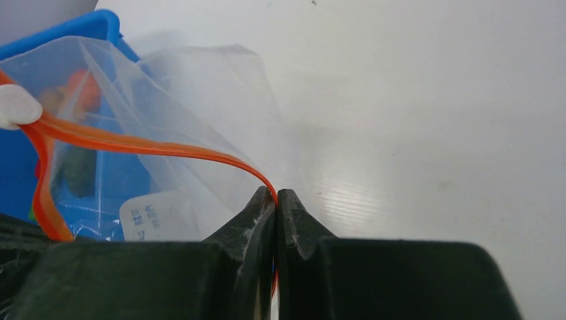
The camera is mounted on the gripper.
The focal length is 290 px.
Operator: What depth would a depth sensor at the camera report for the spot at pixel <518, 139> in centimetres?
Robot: 36.2 centimetres.
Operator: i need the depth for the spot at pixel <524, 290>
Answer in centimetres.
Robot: 32.1 centimetres.
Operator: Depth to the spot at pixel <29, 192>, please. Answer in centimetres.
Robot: 53.4 centimetres.
